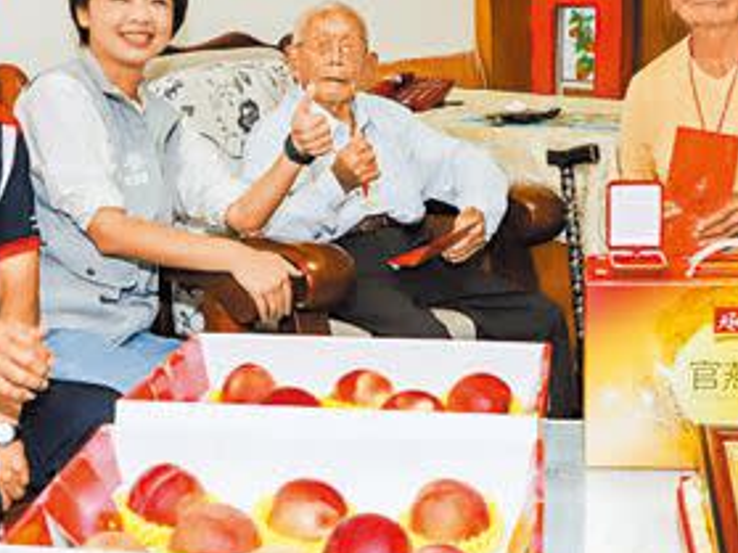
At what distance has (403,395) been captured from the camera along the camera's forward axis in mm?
1398

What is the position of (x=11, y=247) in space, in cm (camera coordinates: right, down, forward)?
(-54, -5, 196)

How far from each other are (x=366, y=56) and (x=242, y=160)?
346 millimetres

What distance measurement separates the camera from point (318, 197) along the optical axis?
255 centimetres

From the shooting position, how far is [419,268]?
2601 mm

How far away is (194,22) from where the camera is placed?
3245 mm

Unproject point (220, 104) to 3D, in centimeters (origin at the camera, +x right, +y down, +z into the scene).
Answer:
(-32, -37, 279)

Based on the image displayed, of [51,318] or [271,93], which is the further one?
[271,93]

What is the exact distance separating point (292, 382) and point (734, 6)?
4.52 ft

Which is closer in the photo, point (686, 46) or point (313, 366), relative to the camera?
point (313, 366)

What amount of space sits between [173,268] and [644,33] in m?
2.33

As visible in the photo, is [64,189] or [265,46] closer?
[64,189]

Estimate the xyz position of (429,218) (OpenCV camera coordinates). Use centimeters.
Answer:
(13, -12, 274)

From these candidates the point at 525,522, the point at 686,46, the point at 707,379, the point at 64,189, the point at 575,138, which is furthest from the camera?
the point at 575,138

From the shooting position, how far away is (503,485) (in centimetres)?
118

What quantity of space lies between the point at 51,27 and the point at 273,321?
1.16 meters

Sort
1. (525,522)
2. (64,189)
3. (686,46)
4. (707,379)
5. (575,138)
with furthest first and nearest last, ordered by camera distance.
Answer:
1. (575,138)
2. (686,46)
3. (64,189)
4. (707,379)
5. (525,522)

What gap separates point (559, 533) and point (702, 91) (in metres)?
1.47

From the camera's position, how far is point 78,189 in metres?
2.14

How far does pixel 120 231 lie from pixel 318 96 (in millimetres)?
603

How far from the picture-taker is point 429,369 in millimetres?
1467

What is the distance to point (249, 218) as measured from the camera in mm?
2341

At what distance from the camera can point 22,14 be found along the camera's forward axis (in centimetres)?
285
